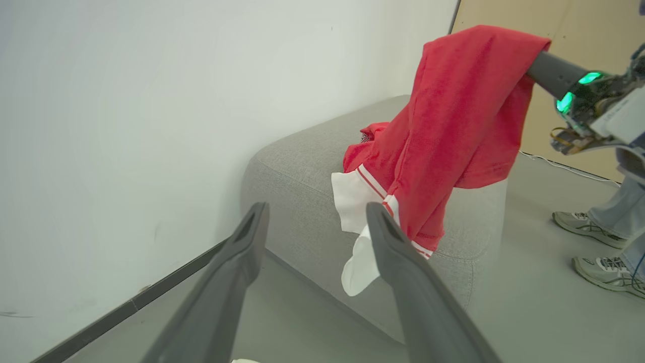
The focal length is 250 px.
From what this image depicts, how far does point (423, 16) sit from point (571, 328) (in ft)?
4.28

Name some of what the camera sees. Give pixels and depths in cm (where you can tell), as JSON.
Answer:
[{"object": "thin cable", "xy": [565, 169]}, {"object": "hanging garment", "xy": [454, 111], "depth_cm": 22.8}, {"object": "seat", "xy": [297, 167], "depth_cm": 51.7}]

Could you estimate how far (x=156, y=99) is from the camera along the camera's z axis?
1.329 ft

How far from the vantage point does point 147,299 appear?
0.55 metres

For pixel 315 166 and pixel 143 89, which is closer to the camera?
pixel 143 89

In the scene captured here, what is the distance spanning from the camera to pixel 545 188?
1.26 m

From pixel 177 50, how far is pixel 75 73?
0.475ft

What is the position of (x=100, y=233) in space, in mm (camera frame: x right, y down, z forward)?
(-393, 106, 416)

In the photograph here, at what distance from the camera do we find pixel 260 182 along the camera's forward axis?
54.4 cm

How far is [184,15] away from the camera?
38.7 centimetres

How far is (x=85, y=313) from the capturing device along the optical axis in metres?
0.45

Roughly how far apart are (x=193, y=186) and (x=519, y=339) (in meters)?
0.85

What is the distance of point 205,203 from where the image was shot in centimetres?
58.5

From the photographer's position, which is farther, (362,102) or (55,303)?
(362,102)

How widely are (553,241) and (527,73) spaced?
105.1cm

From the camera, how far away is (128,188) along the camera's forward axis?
16.77 inches

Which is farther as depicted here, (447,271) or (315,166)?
(315,166)

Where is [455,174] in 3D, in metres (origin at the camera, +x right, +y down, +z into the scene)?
(0.132, 0.001, 0.244)
